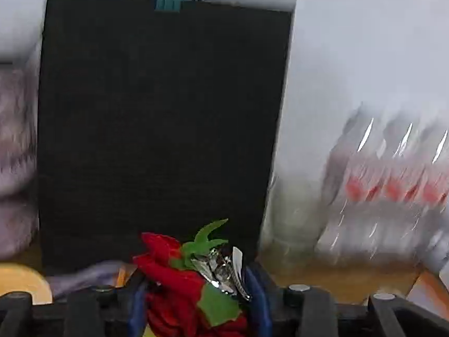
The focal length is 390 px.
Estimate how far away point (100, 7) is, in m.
0.35
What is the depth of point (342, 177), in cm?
48.0
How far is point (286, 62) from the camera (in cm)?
35.8
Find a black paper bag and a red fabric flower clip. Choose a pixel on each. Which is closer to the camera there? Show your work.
Black paper bag: at (162, 129), depth ≈ 38.8 cm
Red fabric flower clip: at (200, 307), depth ≈ 11.7 cm
Depths: 11.7 < 38.8
Closer to the camera: red fabric flower clip
